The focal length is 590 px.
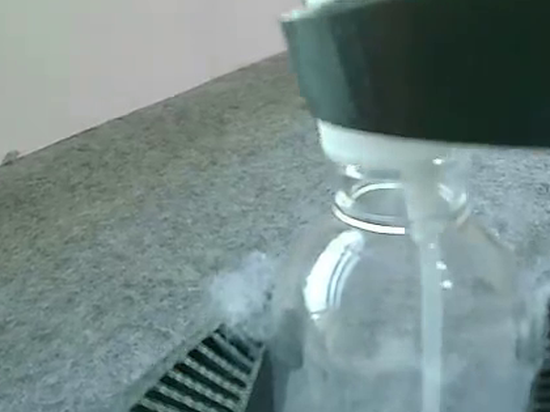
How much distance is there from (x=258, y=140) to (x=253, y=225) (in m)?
0.119

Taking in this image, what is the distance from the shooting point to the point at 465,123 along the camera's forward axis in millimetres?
63

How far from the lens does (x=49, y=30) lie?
1.545 ft

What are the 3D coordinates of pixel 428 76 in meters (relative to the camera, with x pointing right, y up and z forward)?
(0.017, 0.014, 0.064)

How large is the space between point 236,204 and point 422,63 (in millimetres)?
345

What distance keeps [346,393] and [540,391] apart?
0.111 ft

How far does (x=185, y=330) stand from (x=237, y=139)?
0.706 ft

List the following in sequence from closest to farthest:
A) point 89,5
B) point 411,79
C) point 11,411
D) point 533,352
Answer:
point 411,79
point 533,352
point 11,411
point 89,5

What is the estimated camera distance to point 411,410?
106 millimetres

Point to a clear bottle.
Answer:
(347,345)

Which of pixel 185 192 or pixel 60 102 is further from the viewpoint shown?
pixel 60 102

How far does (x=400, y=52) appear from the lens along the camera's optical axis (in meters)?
0.065

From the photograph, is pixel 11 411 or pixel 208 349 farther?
pixel 11 411

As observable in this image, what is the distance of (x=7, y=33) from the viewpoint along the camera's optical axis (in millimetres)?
452

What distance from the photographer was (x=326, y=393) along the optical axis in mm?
111

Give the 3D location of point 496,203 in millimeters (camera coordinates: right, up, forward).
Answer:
(144, 2, 374)

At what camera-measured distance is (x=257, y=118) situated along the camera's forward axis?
20.39 inches

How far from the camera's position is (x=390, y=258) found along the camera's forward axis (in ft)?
0.335
